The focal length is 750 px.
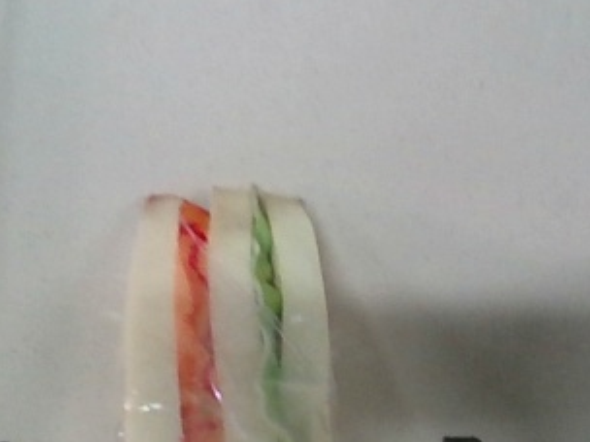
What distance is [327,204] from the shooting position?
0.217m

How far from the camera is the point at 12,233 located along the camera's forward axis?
0.731 ft

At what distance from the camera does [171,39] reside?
0.217 metres

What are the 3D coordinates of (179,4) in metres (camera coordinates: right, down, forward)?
(-0.034, -0.063, 0.216)

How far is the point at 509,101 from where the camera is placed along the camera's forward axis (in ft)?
0.695

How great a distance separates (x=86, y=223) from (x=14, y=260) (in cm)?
2.5

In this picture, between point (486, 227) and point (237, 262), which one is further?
point (486, 227)

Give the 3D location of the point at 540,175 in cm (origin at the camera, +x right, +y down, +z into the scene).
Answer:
(6.9, -1.3, 21.2)

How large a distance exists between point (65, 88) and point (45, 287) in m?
0.060

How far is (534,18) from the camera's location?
21.0 centimetres

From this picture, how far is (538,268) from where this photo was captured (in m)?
0.214

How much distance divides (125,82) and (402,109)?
8.1 centimetres

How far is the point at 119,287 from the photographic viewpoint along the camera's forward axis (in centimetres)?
22.2

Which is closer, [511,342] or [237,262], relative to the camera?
[237,262]

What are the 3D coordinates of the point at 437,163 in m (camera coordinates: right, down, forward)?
(0.040, -0.016, 0.214)

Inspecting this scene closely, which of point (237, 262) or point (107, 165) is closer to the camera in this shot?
point (237, 262)

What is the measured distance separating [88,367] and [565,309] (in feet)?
0.455

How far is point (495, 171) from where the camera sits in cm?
21.3

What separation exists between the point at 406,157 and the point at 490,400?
73 mm

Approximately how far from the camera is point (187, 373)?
0.171m

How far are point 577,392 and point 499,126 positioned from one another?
0.255 ft
